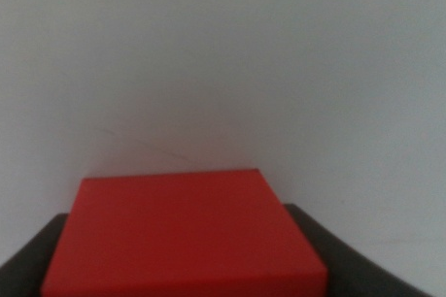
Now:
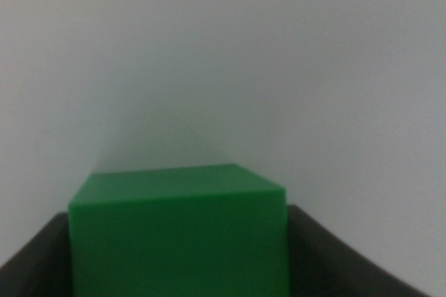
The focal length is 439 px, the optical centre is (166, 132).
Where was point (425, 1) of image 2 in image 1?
out of view
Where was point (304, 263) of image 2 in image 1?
on the gripper
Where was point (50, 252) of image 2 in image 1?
on the gripper
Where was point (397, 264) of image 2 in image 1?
out of view
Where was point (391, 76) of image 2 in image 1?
out of view
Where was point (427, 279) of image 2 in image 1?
out of view
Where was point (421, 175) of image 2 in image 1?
out of view
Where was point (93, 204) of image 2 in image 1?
moved
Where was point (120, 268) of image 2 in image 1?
out of view
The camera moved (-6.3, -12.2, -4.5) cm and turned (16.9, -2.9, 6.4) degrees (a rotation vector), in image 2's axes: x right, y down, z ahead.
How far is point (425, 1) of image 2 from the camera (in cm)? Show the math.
Same point in image 1: out of view, so can't triangulate
Depth by eye: about 16.5 cm
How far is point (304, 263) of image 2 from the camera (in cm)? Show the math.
Same point in image 1: it moves with the camera, so can't triangulate
Depth by eye: about 9.6 cm
